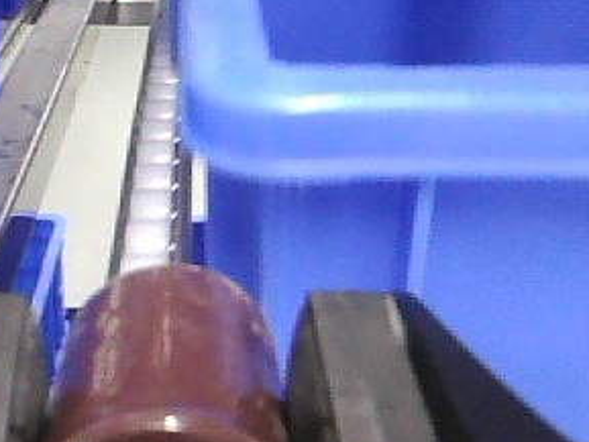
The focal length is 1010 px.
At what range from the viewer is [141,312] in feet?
0.368

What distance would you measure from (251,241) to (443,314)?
1.74 inches

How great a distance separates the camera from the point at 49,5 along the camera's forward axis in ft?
2.623

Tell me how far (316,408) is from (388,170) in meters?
0.091

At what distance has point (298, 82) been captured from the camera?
0.593ft

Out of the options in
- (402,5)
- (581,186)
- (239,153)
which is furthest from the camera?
(402,5)

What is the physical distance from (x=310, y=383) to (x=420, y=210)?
108 millimetres

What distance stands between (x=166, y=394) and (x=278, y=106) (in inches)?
3.44

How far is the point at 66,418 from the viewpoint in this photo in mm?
95

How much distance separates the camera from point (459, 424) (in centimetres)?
9.0

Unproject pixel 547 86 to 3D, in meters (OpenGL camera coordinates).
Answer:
(0.044, 0.024, -0.185)

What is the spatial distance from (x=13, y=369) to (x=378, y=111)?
0.325ft

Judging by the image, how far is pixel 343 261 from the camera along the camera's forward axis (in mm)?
217

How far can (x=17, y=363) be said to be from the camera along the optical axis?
0.094m

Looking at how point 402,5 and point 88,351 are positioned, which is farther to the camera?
point 402,5

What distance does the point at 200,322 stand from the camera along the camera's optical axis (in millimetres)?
111

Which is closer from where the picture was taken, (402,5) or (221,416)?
(221,416)

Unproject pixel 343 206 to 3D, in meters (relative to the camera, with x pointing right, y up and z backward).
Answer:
(0.010, 0.003, -0.209)

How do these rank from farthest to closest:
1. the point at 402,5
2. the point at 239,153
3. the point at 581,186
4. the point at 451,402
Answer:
the point at 402,5 → the point at 581,186 → the point at 239,153 → the point at 451,402

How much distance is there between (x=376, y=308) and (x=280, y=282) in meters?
0.108

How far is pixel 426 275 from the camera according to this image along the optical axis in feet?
0.723

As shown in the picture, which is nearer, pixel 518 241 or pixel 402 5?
pixel 518 241

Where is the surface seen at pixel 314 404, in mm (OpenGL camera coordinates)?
(2, -17, -98)
